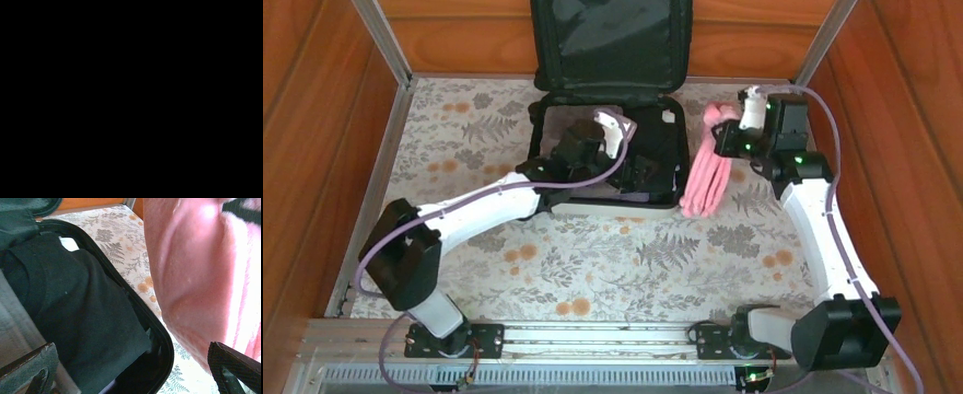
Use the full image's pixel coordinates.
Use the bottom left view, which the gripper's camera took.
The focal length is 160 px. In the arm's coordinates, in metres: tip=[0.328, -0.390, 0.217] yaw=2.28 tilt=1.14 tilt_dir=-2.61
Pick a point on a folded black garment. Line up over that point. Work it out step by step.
Folded black garment: at (82, 321)
Going straight down, the gripper lands at: (98, 380)
Offset right in the picture ≈ -0.031 m
Offset up in the picture ≈ 0.066 m
Picture right, in the arm's axes = (cos(yaw), sin(yaw)) = (cos(2.28), sin(2.28)) = (-0.651, 0.759)
Picture up, in the arm's axes = (-sin(yaw), cos(yaw)) = (-0.759, -0.651)
Move = offset right × picture right + offset up × picture up = -0.031 × (-0.651, 0.759) + 0.066 × (-0.759, -0.651) = (-0.030, -0.066) m
Goal = tip + move = (0.328, -0.390) + (-0.030, -0.066) = (0.298, -0.456) m
Distance to move = √((-0.030)² + (-0.066)²) = 0.072 m
Lined up to begin with (within 0.02 m)? 0.072 ≥ 0.02, so no
